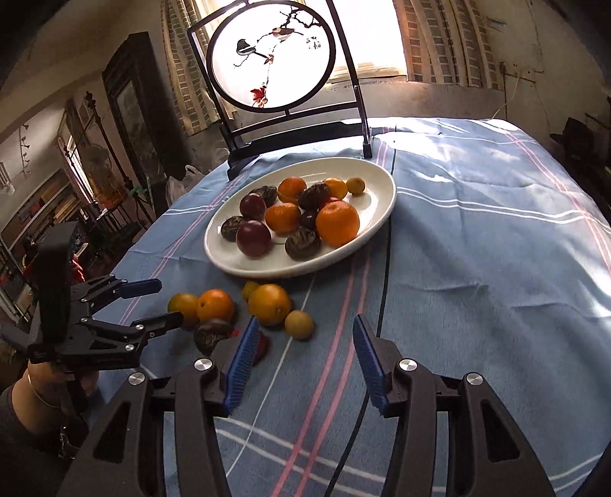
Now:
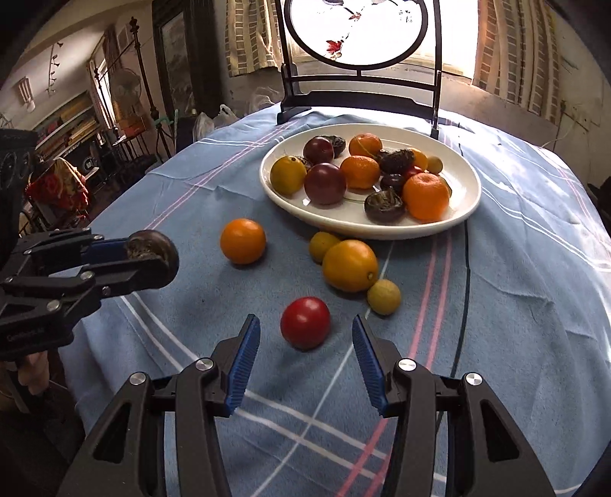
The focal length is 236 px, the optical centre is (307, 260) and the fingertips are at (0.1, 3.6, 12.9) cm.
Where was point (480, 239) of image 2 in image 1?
[404, 244]
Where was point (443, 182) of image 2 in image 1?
[348, 206]
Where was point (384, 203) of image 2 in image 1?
[299, 242]
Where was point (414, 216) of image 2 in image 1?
[329, 244]
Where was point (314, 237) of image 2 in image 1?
[244, 289]
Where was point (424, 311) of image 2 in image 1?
[341, 329]
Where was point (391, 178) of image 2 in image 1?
[306, 215]
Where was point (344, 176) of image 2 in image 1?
[267, 226]
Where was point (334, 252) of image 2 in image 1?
[251, 299]
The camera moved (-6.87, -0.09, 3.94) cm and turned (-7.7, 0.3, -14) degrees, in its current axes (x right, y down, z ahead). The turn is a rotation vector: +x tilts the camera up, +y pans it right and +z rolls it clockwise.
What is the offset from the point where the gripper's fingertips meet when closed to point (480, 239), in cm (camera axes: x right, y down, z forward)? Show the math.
Match in image 1: (404, 244)
Lens distortion: too large to triangulate
Depth ≈ 18.6 cm
Right of the camera ≈ 17.2 cm
Down from the camera ≈ -2.1 cm
Offset = (right, down, depth) - fingertips = (17.2, -2.1, 18.6) - (0.1, 3.6, 12.9) = (17.1, -5.7, 5.7) cm
If I closed now, would that point be between the fingertips? no
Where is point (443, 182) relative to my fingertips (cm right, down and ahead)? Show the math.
Match in image 1: (348, 206)
Lens distortion: too large to triangulate
Depth ≈ 18.2 cm
Right of the camera ≈ 12.6 cm
Down from the camera ≈ -7.1 cm
Offset = (right, down, depth) - fingertips = (12.6, -7.1, 18.2) - (0.1, 3.6, 12.9) = (12.5, -10.7, 5.3) cm
If I closed now, would that point be between the fingertips? no
